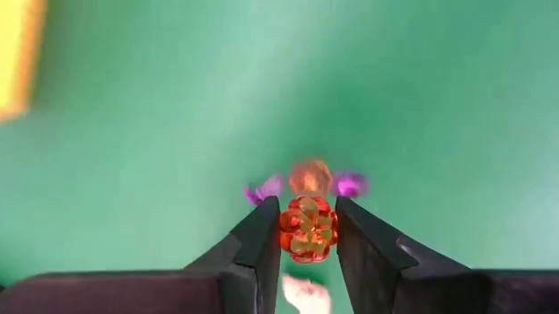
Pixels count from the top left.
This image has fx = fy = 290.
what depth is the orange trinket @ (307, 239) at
approximately 0.10 m
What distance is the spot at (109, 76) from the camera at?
approximately 0.14 m
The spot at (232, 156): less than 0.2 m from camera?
yes
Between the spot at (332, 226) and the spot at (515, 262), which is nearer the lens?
the spot at (332, 226)
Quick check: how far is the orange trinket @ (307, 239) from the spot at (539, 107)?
approximately 0.13 m
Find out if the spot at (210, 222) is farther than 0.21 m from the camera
no
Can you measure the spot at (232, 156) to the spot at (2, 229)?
approximately 0.13 m
